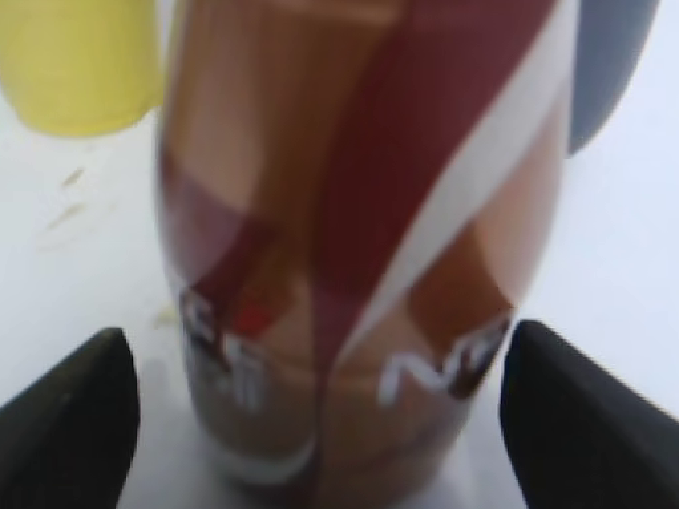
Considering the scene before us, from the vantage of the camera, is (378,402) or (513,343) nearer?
(378,402)

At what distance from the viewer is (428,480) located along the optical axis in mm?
135

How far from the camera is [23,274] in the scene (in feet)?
0.527

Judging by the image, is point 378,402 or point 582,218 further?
point 582,218

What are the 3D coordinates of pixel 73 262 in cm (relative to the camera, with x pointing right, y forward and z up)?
(-6.7, 16.4, -0.2)

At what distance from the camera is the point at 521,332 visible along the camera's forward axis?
11.4cm

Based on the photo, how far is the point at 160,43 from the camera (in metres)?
0.197

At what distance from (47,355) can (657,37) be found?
24.3 cm

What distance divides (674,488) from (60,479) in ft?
0.250

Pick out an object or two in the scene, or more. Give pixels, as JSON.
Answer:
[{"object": "bottle", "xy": [355, 213]}]

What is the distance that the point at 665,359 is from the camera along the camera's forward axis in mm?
158

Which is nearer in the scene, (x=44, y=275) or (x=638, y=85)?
(x=44, y=275)

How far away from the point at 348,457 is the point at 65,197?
116 mm

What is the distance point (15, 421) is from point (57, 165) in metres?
0.117

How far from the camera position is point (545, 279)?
17.1 cm

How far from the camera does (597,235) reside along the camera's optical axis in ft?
0.600

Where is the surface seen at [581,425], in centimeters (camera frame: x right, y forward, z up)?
(3.3, 9.2, -2.4)

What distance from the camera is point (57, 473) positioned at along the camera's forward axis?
0.089m
